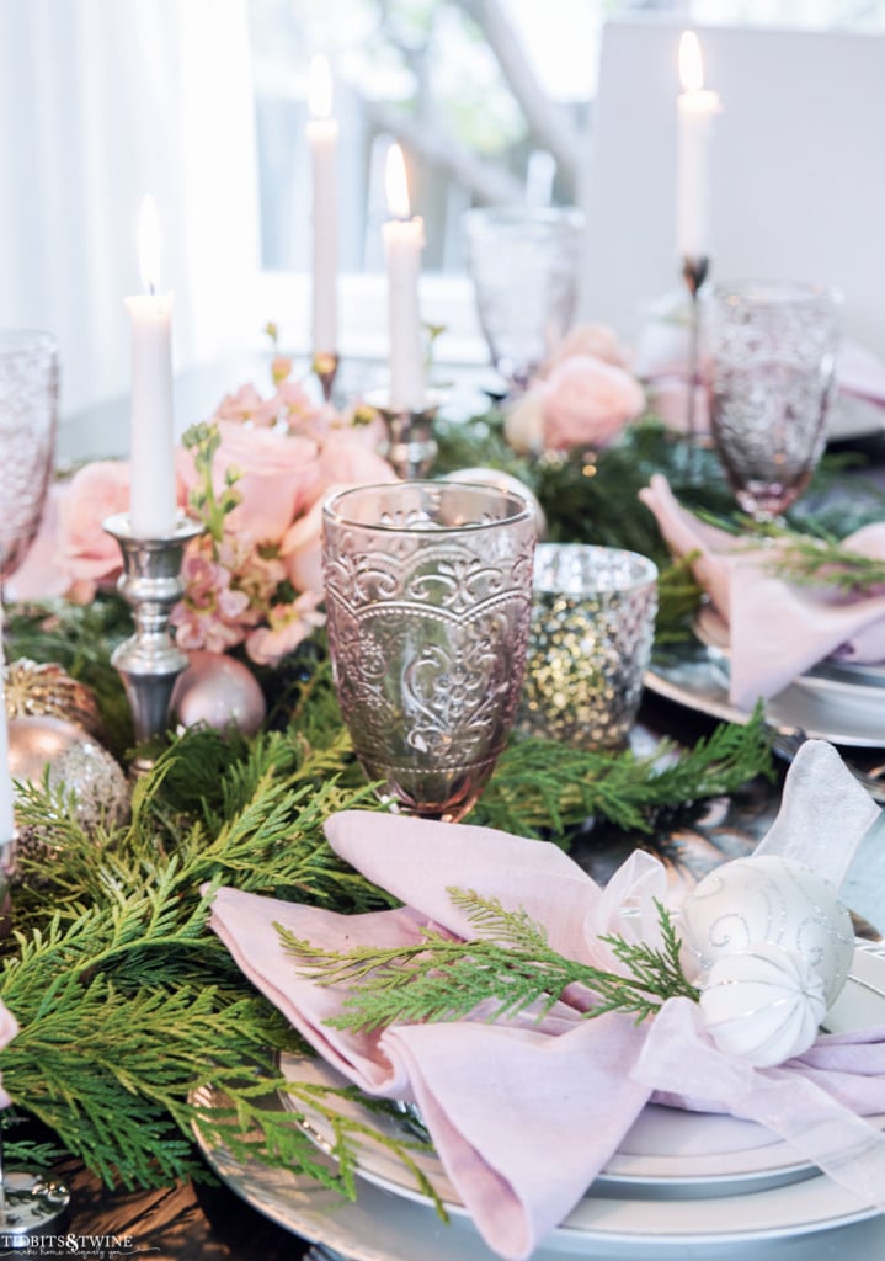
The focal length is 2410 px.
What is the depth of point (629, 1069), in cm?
86.2
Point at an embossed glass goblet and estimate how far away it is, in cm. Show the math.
Pixel: (428, 633)
Endpoints: (426, 482), (431, 818)
Size in pixels = √((431 − 426)² + (818 − 482)²) = 336 px
Real size ≈ 13.9 cm
Depth = focal length × real size ÷ size in pixels = 2410 × 13.9 ÷ 336 = 99.7 cm
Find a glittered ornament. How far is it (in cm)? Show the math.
Pixel: (67, 772)
Endpoints: (21, 718), (108, 826)
Size in pixels = √((108 − 21)² + (826 − 718)²) = 139 px
Real size ≈ 6.0 cm
Depth = focal length × real size ÷ size in pixels = 2410 × 6.0 ÷ 139 = 104.0 cm
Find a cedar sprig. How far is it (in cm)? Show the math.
Pixel: (491, 973)
Endpoints: (307, 973), (681, 968)
Size in pixels = √((681 − 307)² + (973 − 968)²) = 374 px
Real size ≈ 13.9 cm
Depth = focal length × real size ÷ size in pixels = 2410 × 13.9 ÷ 374 = 89.6 cm
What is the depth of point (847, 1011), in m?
0.923
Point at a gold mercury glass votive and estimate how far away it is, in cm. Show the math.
Pixel: (588, 642)
Endpoints: (574, 743), (600, 548)
Size in pixels = √((600 − 574)² + (743 − 548)²) = 197 px
Real size ≈ 9.7 cm
Depth = focal length × real size ÷ size in pixels = 2410 × 9.7 ÷ 197 = 118.7 cm
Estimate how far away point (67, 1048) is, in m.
0.882
